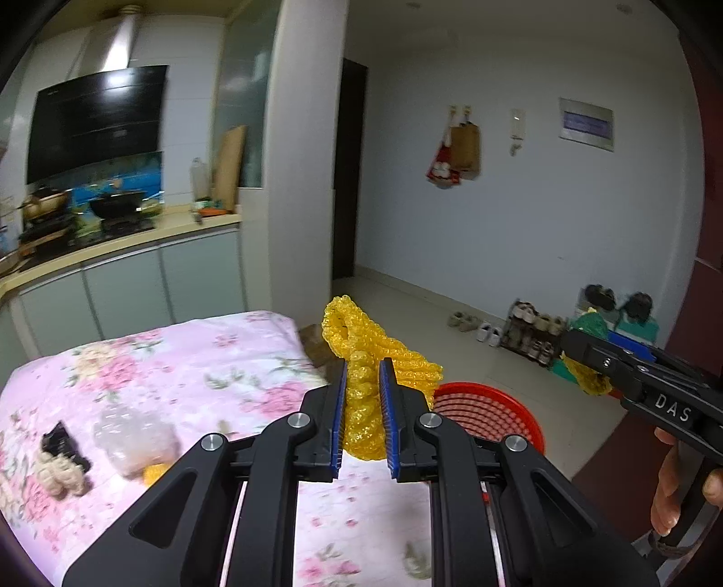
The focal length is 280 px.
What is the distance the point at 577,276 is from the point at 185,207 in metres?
2.414

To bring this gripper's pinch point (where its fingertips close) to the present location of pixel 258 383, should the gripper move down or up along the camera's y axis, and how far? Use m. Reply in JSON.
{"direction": "down", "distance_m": 0.080}

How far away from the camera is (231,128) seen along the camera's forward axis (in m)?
1.051

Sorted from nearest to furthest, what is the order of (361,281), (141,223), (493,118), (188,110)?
(141,223), (188,110), (493,118), (361,281)

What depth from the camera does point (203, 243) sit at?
1.032 m

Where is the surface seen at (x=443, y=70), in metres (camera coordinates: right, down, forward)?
(0.619, -1.716, 1.486)

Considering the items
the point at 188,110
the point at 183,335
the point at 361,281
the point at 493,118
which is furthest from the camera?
the point at 361,281

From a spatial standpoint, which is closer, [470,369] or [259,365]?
[259,365]

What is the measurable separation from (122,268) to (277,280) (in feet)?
2.195

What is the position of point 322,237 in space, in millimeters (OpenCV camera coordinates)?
(-167, -268, 1172)

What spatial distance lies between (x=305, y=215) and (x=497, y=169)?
133.6 cm

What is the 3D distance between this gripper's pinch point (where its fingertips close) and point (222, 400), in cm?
27.5

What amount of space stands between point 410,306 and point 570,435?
4.840 ft

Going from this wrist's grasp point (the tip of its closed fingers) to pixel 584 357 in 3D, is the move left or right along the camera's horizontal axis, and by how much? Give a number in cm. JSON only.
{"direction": "right", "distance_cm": 13.0}

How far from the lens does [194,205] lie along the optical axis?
1.317 m

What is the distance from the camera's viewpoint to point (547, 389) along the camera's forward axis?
1265mm

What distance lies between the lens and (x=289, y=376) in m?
0.374

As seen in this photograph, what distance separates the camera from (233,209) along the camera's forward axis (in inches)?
43.61

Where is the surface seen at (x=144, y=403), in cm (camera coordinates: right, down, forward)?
(-29.5, 14.2, 27.5)

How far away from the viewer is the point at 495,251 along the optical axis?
1750 mm

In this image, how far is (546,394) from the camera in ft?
4.046

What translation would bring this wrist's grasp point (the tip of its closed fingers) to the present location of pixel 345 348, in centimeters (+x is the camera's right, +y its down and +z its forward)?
(-0.7, -1.3, -0.8)

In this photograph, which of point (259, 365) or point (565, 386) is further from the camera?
point (565, 386)

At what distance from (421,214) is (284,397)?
1.985m

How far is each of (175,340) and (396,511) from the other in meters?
0.430

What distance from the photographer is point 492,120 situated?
1434 millimetres
